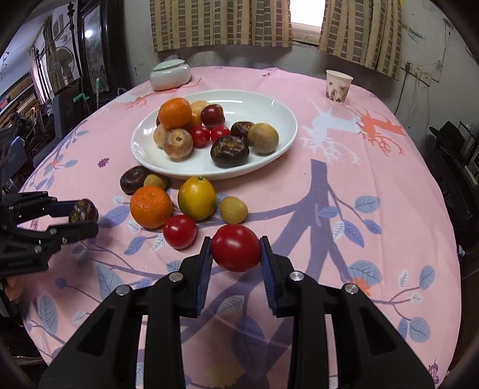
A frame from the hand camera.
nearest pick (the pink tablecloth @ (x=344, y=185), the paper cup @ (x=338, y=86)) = The pink tablecloth.
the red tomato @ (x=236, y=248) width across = 3.1 cm.
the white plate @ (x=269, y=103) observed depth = 30.3 cm.
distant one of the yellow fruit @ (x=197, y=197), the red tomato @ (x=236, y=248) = The yellow fruit.
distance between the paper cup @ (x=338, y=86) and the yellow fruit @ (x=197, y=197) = 43.0 cm.
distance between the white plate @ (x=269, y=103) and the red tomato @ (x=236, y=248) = 28.9 cm.
